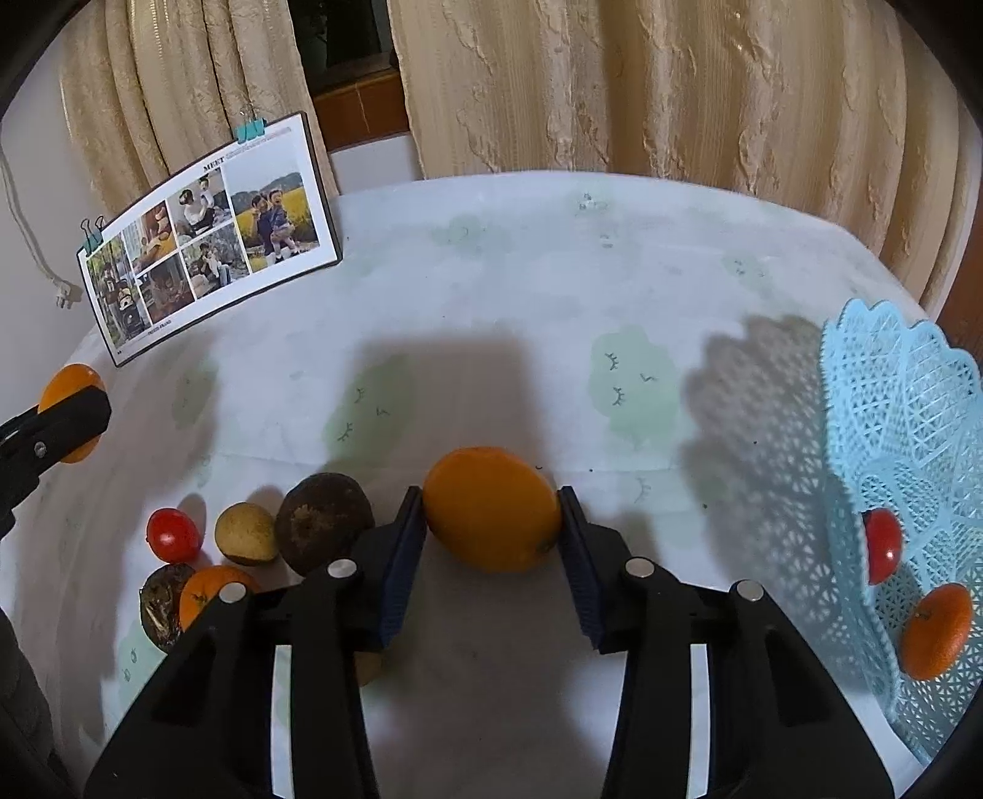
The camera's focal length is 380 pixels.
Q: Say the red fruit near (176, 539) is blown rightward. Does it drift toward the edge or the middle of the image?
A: the middle
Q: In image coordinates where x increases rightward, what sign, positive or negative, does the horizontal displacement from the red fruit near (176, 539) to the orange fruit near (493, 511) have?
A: positive
